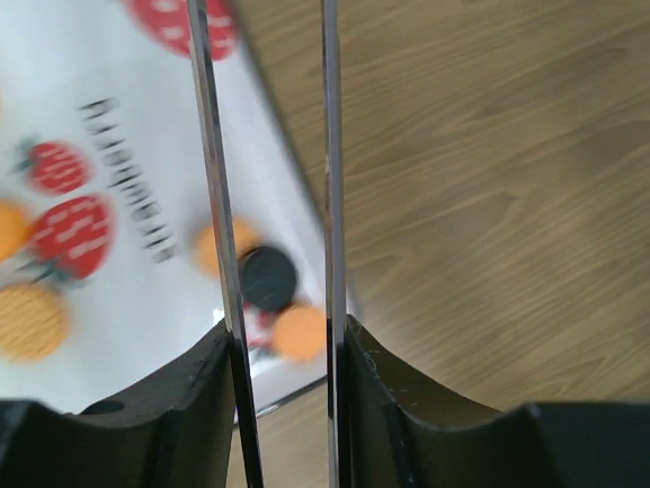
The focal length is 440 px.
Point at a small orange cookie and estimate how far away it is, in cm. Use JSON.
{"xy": [25, 318], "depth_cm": 26.4}
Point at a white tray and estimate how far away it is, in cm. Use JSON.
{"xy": [58, 56], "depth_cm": 26.1}
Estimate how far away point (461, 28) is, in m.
0.322
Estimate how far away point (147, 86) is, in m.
0.274
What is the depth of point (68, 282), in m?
0.278
